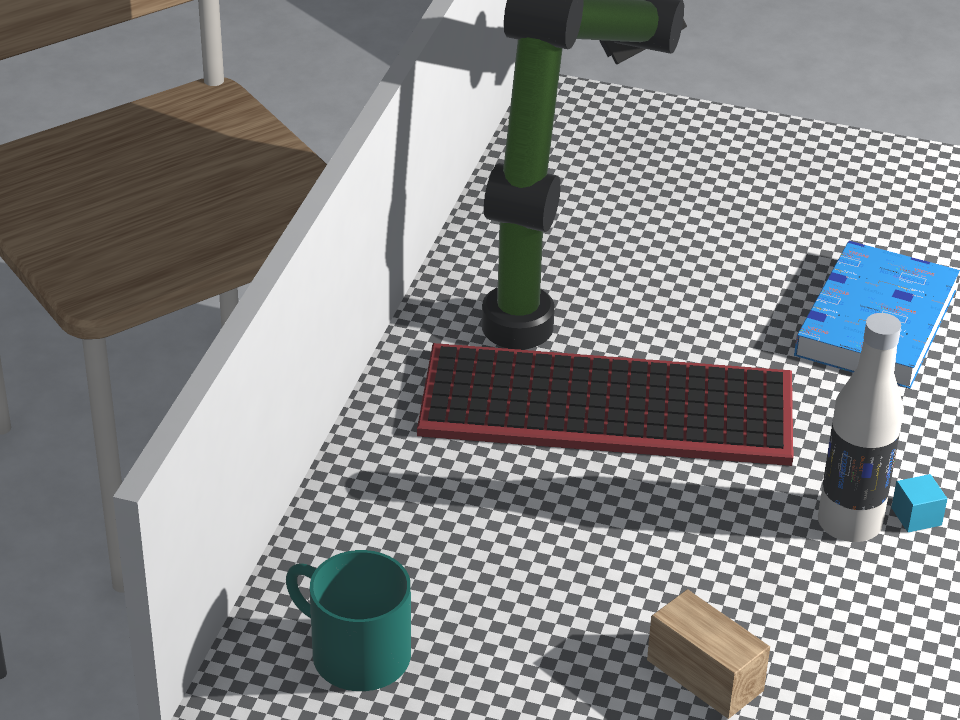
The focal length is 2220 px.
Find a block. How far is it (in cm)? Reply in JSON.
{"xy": [708, 653], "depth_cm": 184.0}
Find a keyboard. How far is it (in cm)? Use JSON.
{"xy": [608, 404], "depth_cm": 214.8}
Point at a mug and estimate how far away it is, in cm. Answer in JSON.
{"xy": [357, 596], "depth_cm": 191.8}
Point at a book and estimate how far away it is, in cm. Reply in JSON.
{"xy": [870, 292], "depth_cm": 227.2}
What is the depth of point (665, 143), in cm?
252.5
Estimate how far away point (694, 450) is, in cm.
210.3
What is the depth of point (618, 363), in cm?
219.2
